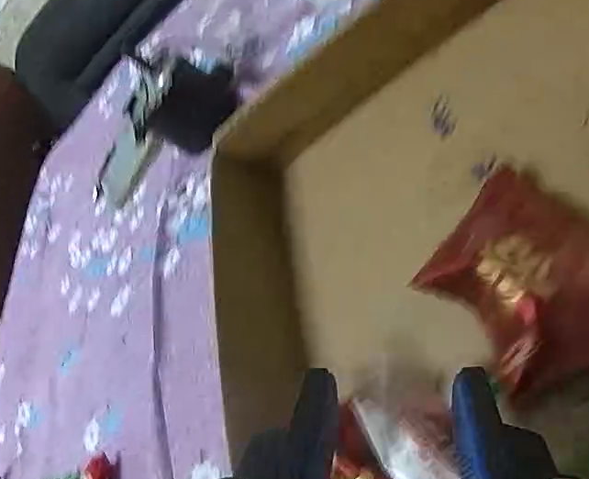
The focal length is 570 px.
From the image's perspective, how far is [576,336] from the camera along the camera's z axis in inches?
5.23

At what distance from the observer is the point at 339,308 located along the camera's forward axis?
0.742 feet

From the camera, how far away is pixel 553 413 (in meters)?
0.134

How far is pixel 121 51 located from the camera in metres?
1.495

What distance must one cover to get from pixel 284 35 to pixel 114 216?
0.220m

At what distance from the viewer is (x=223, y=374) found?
209 millimetres

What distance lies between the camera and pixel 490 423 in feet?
0.299

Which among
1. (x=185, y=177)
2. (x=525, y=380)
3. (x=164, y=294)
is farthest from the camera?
(x=185, y=177)

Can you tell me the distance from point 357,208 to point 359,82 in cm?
6.4

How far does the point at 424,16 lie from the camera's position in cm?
23.3

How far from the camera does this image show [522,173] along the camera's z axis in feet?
0.555

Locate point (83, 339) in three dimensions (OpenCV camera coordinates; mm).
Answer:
(-169, 78, 423)

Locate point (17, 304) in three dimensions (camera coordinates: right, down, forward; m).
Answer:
(-0.333, 0.075, 0.613)

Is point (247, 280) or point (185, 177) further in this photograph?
point (185, 177)

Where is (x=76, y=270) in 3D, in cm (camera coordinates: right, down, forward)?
(-20.8, 2.9, 50.7)

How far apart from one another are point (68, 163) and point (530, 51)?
621 millimetres

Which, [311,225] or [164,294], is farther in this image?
[164,294]

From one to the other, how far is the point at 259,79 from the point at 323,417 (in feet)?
1.027

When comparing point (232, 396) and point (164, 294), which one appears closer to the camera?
point (232, 396)

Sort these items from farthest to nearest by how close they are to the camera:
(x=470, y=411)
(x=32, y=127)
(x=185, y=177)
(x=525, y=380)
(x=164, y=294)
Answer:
1. (x=32, y=127)
2. (x=185, y=177)
3. (x=164, y=294)
4. (x=525, y=380)
5. (x=470, y=411)

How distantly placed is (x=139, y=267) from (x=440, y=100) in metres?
0.249

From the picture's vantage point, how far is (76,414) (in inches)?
15.28

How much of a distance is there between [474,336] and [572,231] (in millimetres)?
49
